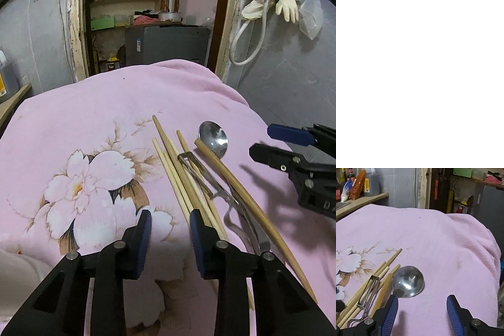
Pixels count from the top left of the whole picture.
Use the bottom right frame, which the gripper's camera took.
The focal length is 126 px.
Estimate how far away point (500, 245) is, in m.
0.966
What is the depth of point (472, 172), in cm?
131.8
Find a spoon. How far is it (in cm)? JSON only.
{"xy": [408, 282], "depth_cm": 16.6}
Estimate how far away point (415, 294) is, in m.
0.165
